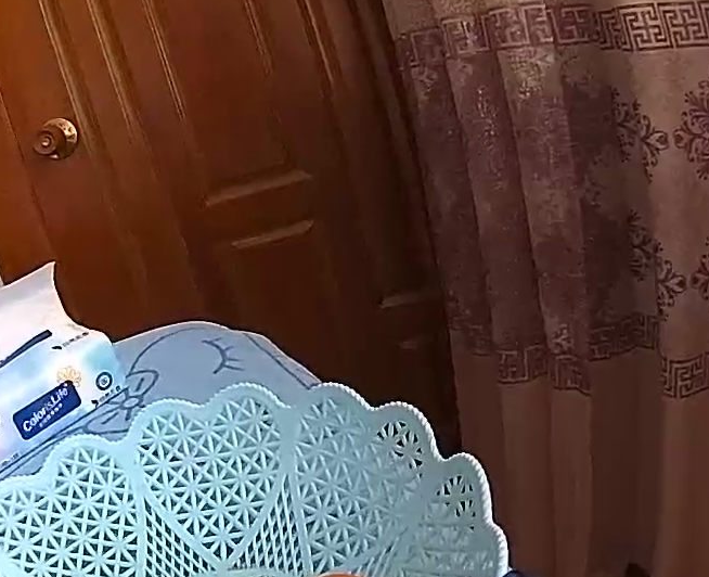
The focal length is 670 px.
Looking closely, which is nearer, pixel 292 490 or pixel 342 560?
pixel 342 560

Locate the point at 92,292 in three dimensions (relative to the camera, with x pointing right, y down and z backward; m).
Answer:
(-0.472, -0.001, -1.147)

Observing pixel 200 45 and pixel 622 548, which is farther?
pixel 200 45

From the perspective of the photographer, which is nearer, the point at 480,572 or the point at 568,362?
the point at 480,572

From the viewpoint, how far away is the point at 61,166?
3.546 ft

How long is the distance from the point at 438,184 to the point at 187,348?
20.43 inches

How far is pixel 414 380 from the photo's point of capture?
126.4 centimetres

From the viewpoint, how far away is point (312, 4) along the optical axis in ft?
3.499

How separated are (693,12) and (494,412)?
1.981 feet

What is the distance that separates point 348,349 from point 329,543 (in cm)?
98.4

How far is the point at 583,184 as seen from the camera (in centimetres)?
75.8

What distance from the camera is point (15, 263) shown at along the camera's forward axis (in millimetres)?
1115

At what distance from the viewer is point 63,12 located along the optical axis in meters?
1.007

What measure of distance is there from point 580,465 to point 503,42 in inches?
20.49

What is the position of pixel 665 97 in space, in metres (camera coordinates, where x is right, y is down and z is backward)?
(0.337, -0.212, -0.641)

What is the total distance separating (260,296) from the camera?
3.893ft

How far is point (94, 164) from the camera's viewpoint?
3.566ft

